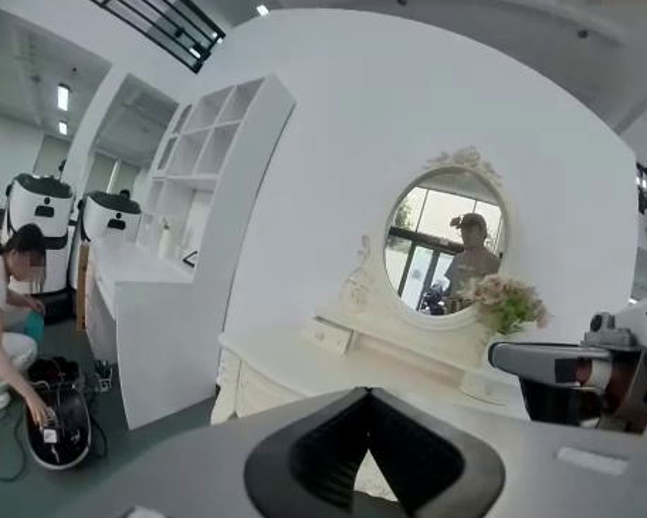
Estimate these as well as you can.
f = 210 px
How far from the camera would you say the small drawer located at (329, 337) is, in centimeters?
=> 64 centimeters
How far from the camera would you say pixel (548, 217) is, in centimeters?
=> 52 centimeters
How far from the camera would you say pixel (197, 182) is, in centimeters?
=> 118 centimeters
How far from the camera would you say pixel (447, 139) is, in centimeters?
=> 76 centimeters
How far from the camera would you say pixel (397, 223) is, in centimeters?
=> 82 centimeters
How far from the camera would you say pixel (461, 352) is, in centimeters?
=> 60 centimeters
